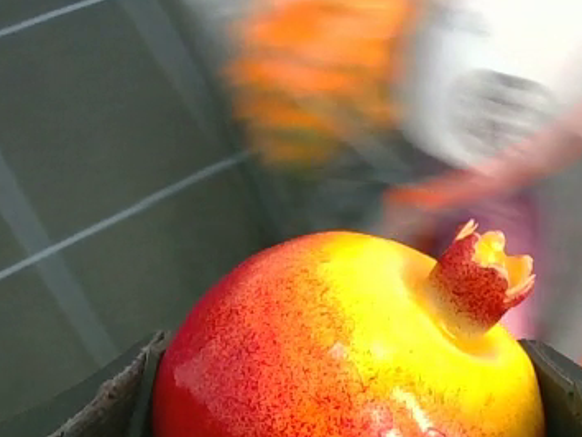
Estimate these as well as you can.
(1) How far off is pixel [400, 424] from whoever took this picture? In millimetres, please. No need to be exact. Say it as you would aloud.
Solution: Ninety-two millimetres
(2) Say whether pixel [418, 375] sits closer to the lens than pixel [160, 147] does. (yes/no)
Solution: Yes
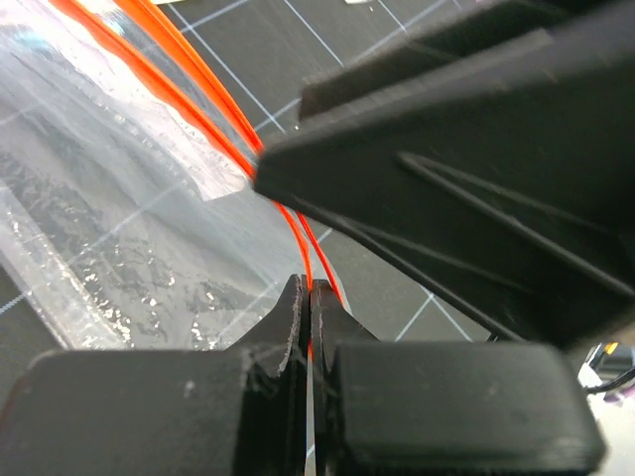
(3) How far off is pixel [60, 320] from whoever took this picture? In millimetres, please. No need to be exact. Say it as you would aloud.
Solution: Two hundred fifty-four millimetres
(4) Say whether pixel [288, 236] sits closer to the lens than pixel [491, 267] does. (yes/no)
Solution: No
